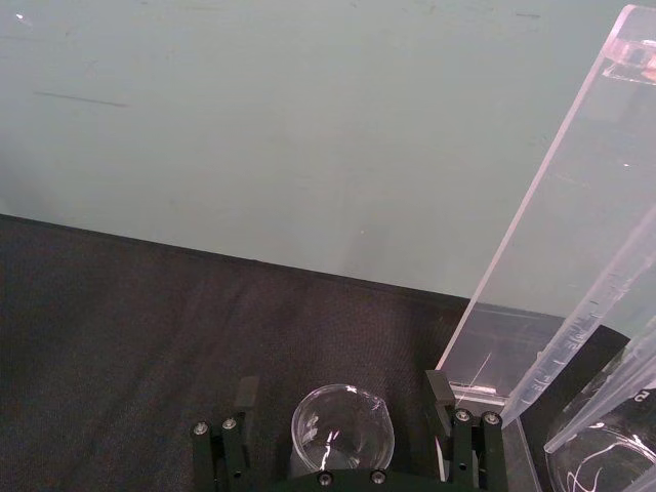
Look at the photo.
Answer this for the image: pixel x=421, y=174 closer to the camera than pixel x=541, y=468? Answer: No
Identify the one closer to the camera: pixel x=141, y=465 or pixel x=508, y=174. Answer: Pixel x=141, y=465
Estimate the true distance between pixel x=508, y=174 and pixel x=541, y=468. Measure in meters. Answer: 0.369 metres
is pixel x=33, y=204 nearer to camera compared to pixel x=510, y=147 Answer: No
